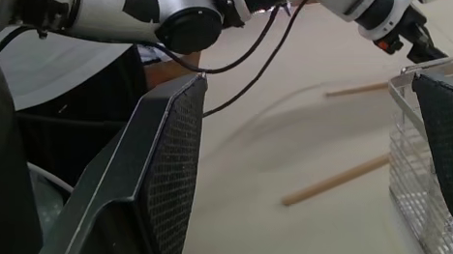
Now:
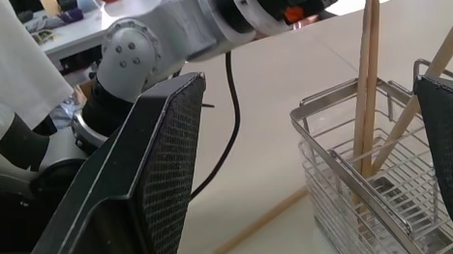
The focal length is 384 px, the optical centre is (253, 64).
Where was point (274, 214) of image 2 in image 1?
[346, 177]
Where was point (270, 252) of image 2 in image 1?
[338, 212]
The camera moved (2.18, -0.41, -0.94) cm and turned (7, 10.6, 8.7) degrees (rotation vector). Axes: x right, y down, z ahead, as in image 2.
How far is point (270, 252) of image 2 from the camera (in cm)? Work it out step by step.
Match in image 1: (338, 212)
Lens distortion: small
With the camera's turn undone = (338, 212) rotated by (-7, -10.6, -8.7) degrees = (294, 253)
Parallax in x = 294 - 270 = 24 px
Pixels from centre = 294 - 253 = 41 px
Depth = (focal length * move right - pixels from centre * move ahead) / parallax = (384 * 2.18 - 41 * (-0.94)) / 24 = (837.12 - (-38.54)) / 24 = 875.66 / 24 = 36.5 cm
